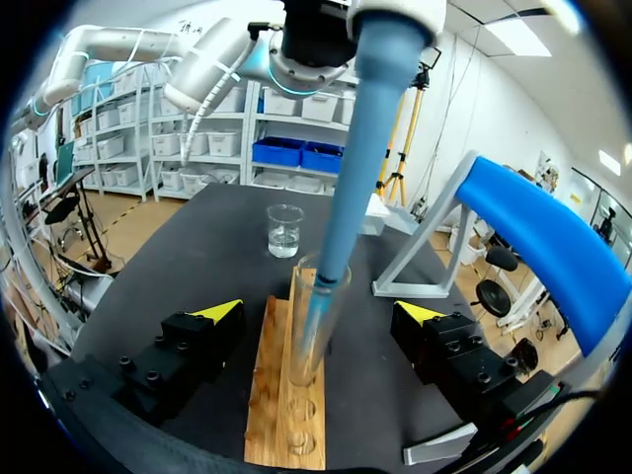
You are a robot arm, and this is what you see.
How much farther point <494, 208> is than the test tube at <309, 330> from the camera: 8.2 centimeters.
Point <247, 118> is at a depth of 148.4 centimeters.
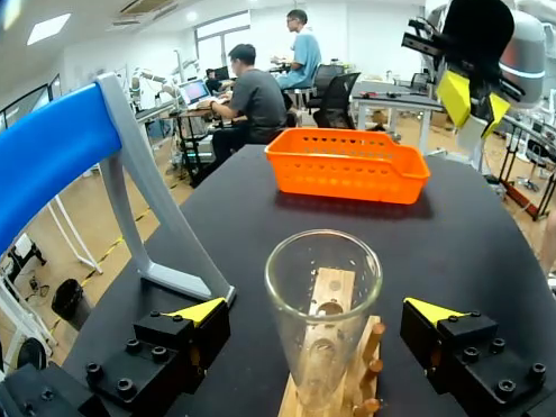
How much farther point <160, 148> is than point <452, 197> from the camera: 322.5 centimeters.
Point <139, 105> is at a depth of 384.4 centimeters.
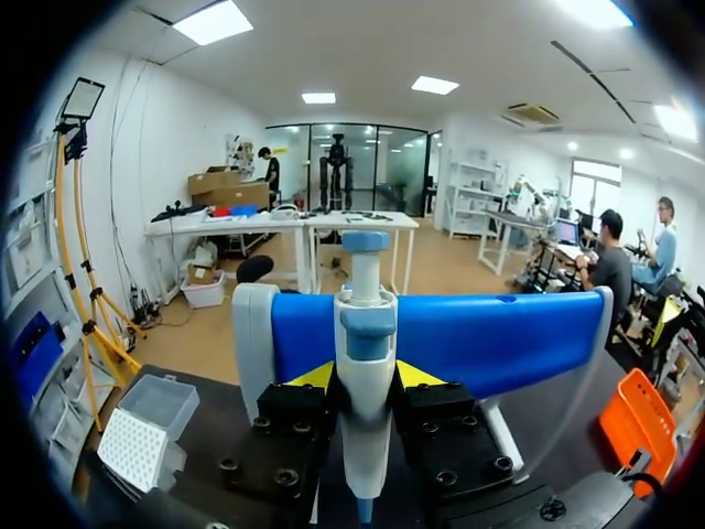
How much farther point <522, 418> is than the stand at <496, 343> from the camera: 16.0 centimeters.
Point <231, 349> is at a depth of 137.3 centimeters.
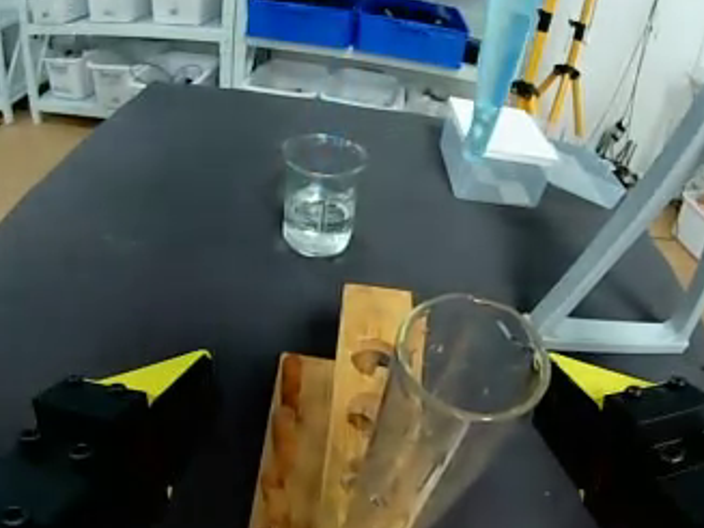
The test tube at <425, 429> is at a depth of 6.7 centimeters.
